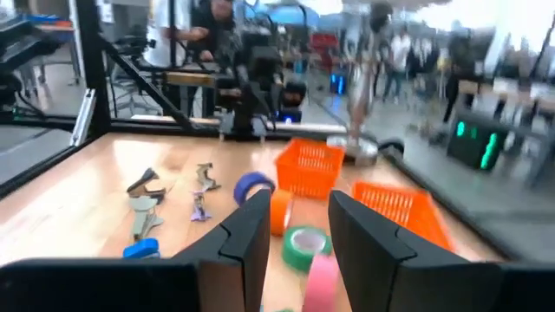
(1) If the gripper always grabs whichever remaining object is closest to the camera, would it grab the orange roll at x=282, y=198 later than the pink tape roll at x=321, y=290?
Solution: yes
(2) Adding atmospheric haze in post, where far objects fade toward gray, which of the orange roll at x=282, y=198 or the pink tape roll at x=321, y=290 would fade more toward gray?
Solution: the orange roll
